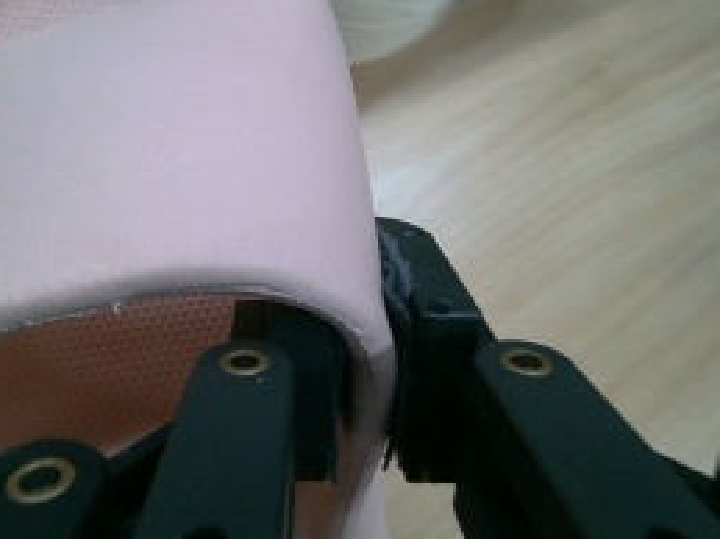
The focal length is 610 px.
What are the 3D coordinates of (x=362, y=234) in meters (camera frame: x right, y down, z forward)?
(0.000, -0.005, 0.086)

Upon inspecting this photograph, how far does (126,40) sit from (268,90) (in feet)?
0.078

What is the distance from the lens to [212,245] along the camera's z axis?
6.9 cm

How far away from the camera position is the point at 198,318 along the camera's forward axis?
131mm

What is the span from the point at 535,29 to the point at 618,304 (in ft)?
0.486

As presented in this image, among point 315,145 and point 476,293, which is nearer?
point 315,145

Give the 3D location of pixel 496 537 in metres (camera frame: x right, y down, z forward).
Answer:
(0.016, 0.031, 0.073)

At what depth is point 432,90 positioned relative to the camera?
0.283 metres

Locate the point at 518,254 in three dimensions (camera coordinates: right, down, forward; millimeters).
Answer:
(66, -7, 267)

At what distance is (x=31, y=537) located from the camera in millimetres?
49

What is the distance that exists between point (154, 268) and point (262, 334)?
2.2cm

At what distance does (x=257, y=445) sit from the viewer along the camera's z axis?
0.059 meters

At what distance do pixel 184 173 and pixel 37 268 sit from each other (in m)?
0.022

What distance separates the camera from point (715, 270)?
0.992 feet

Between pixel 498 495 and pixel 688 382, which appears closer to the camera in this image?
pixel 498 495

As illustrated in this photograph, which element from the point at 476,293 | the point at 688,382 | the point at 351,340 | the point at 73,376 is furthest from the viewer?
the point at 688,382

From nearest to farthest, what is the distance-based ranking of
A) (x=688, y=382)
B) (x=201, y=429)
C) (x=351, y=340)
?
1. (x=201, y=429)
2. (x=351, y=340)
3. (x=688, y=382)

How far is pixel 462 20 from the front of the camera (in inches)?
12.06

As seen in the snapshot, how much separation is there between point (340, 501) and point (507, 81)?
253 millimetres

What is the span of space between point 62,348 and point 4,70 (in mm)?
64

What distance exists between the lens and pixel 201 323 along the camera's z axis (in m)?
0.132

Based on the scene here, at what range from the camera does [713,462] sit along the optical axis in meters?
0.263

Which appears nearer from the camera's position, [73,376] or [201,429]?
[201,429]
